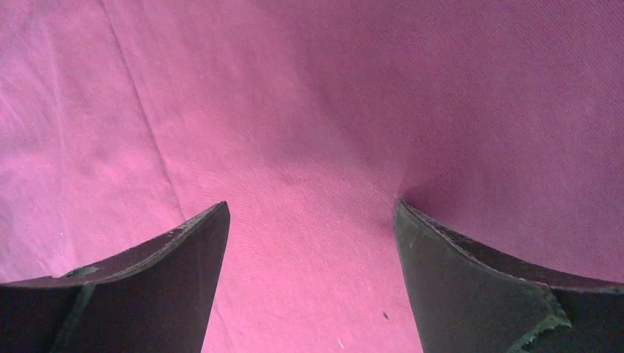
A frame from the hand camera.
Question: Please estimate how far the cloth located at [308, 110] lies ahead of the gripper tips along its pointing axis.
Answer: Approximately 4.2 cm.

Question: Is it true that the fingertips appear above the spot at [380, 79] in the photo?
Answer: No.

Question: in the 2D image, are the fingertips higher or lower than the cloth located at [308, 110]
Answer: Lower.

